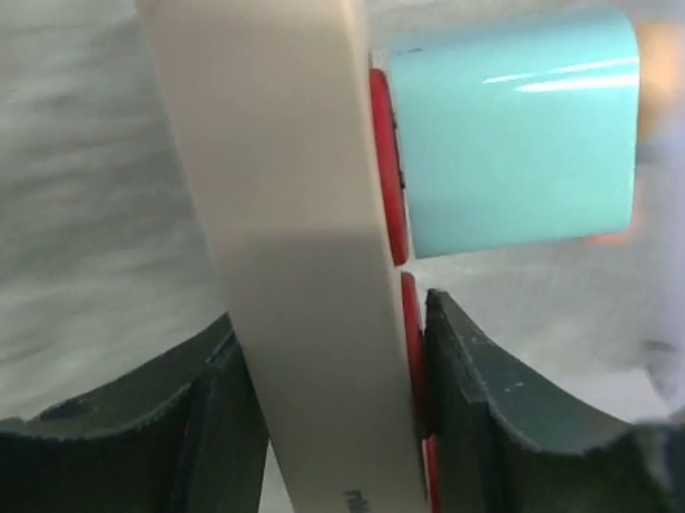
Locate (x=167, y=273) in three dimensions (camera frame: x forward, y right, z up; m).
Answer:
(0.231, -0.065, -0.006)

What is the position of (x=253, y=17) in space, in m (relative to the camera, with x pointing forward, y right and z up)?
(0.074, -0.011, 0.029)

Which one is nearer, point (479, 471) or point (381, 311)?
point (479, 471)

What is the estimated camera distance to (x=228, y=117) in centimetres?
8.1

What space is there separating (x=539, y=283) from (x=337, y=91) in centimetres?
38.4

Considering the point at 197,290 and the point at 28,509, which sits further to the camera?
the point at 197,290

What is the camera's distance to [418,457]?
0.115 metres

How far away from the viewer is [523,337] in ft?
1.429

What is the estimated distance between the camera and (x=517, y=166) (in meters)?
0.104

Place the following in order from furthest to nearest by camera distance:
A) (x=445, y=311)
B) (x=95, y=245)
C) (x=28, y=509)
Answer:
1. (x=95, y=245)
2. (x=445, y=311)
3. (x=28, y=509)

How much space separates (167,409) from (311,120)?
0.135 ft

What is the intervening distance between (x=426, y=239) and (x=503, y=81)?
0.031 meters

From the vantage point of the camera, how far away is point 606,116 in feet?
0.326

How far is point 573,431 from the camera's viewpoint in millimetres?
68

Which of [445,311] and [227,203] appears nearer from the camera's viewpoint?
[227,203]

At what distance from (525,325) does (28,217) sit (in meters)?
0.335

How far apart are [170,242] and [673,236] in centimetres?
53.1

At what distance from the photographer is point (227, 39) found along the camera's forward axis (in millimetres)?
76

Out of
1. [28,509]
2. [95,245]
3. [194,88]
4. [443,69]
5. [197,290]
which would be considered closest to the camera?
[28,509]

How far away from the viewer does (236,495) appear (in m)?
0.101

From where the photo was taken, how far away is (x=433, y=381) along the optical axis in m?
0.113

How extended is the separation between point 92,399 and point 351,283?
0.131ft

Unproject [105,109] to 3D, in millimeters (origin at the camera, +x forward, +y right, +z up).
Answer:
(203, -78, 48)
